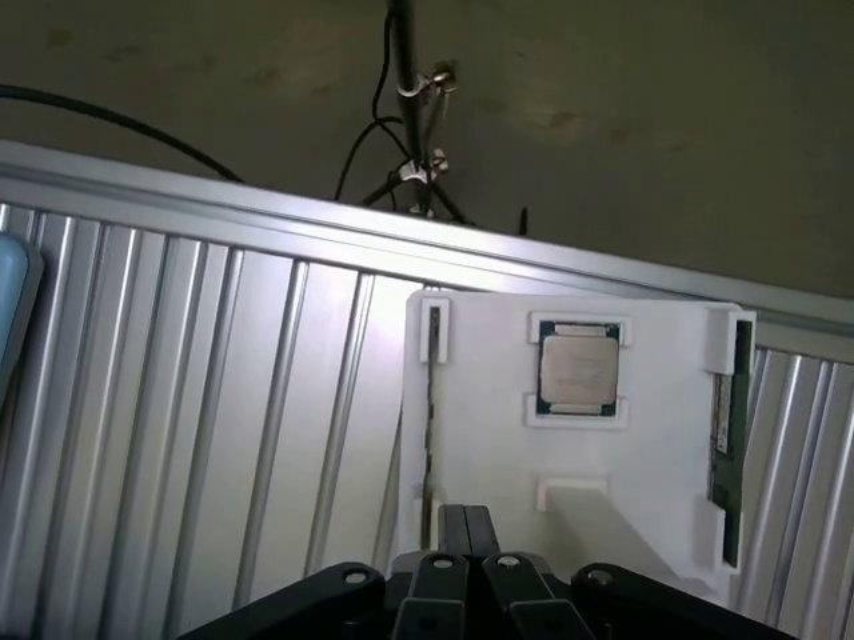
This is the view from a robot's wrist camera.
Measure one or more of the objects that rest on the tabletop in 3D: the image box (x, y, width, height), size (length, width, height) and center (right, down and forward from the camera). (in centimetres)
1. white plastic tray: [398, 292, 356, 311]; [19.2, 16.6, 10.0]; [8.2, 7.0, 26.4] cm

